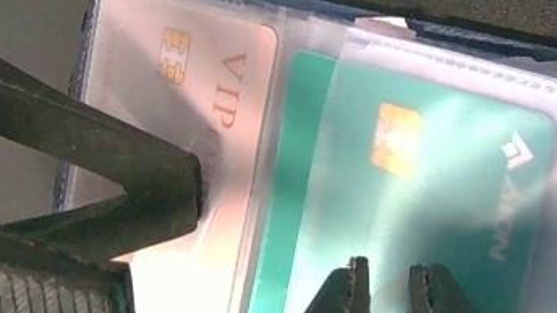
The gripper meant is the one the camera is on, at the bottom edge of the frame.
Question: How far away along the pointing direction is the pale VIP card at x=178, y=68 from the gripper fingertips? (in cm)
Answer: 5

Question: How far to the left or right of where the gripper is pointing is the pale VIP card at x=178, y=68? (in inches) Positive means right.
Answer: -2

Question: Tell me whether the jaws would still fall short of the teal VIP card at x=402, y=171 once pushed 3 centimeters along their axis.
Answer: No

